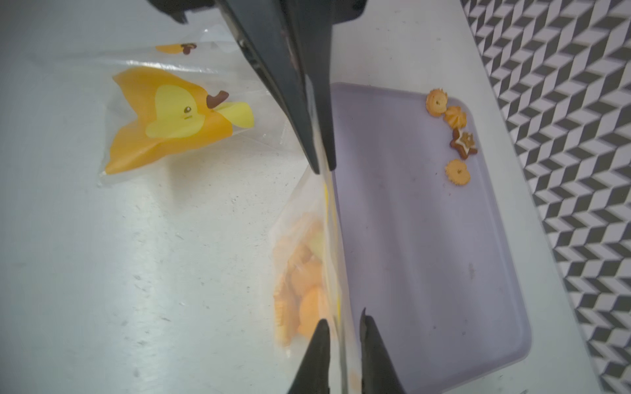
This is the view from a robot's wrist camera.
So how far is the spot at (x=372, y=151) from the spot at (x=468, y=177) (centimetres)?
18
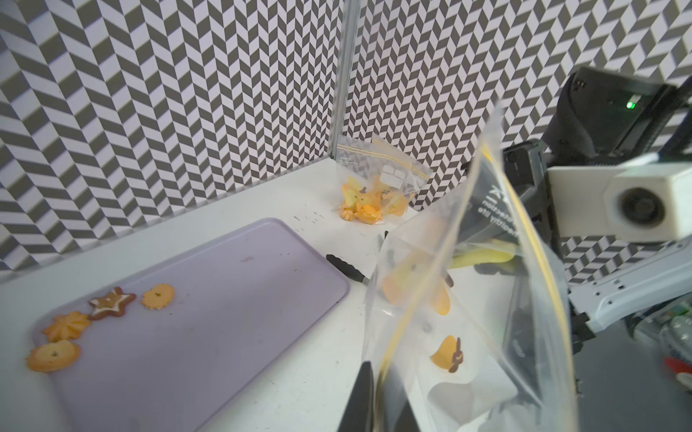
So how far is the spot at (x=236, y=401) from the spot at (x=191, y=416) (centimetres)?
5
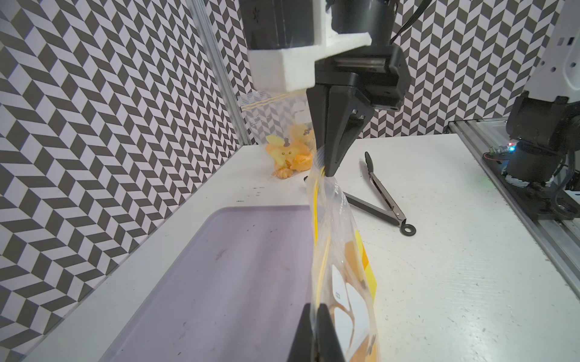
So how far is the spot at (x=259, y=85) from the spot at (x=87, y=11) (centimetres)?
51
